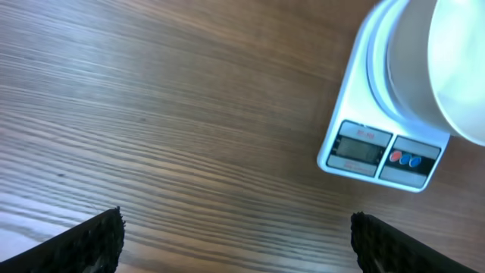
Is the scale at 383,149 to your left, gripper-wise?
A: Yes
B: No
B
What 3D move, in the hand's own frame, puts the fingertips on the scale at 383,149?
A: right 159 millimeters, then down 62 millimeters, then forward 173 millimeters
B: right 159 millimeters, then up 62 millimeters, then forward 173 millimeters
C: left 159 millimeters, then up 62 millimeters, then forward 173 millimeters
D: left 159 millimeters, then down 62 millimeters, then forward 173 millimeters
A
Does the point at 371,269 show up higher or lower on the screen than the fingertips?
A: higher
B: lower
B
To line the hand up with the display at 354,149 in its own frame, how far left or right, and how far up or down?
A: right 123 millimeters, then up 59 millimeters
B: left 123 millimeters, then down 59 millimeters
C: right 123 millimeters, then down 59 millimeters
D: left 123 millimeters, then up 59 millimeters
C
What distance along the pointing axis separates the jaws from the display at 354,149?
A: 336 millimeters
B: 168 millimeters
B
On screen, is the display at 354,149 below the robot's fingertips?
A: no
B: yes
A
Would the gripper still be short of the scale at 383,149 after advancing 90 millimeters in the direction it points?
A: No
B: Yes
B
